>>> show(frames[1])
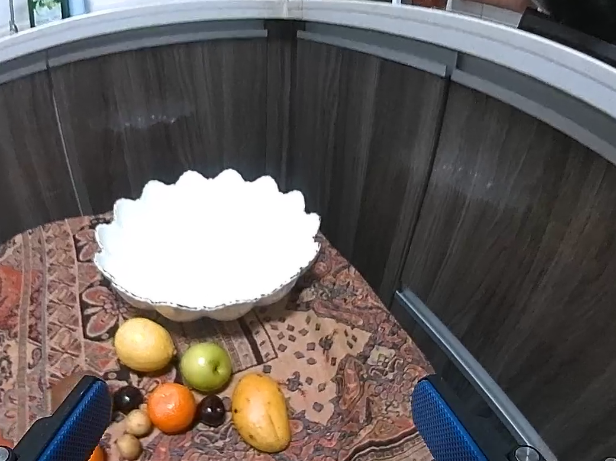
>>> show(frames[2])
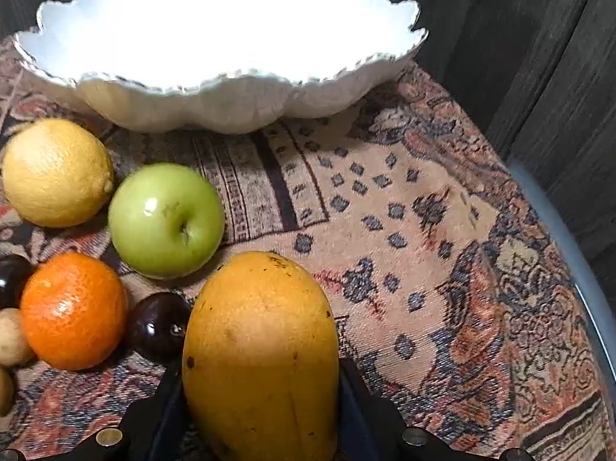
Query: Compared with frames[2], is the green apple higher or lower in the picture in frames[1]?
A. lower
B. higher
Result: A. lower
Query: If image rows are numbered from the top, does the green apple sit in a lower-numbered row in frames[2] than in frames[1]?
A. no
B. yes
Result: B. yes
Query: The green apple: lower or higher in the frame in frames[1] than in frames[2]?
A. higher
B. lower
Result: B. lower
